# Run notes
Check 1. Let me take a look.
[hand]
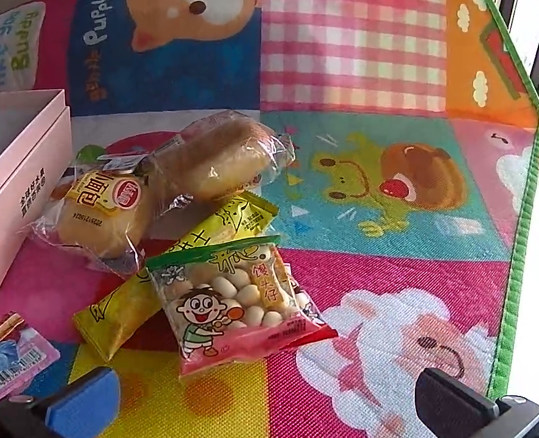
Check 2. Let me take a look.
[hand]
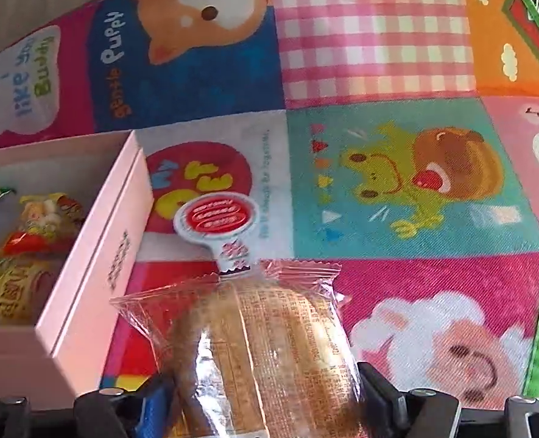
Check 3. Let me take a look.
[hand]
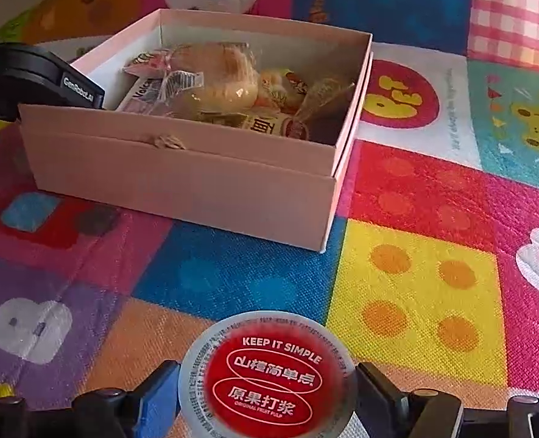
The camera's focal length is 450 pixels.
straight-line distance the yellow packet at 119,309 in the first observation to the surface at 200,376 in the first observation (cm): 5.3
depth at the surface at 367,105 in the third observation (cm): 39.6
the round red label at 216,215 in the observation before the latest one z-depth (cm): 32.4
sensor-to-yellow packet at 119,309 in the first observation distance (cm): 21.7
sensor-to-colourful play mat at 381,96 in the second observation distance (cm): 42.8
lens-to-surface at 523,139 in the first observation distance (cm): 43.6
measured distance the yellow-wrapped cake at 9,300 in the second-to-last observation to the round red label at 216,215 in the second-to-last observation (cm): 15.5
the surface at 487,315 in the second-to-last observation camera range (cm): 25.4
